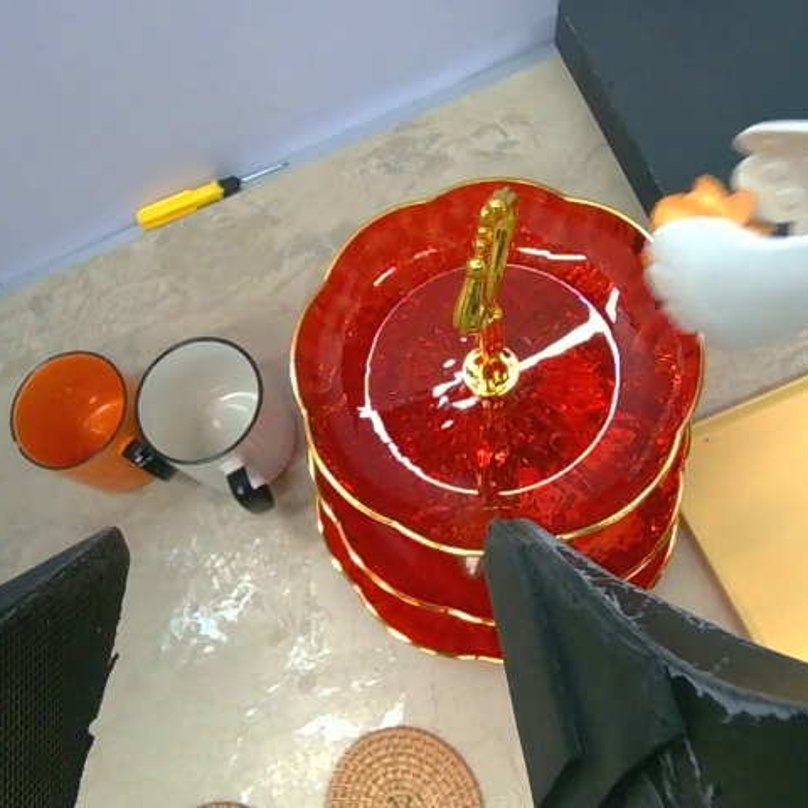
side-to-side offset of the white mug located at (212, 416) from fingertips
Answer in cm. Probably 9.5 centimeters to the left.
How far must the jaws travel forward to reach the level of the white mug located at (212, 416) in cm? The white mug located at (212, 416): 26.9 centimeters.
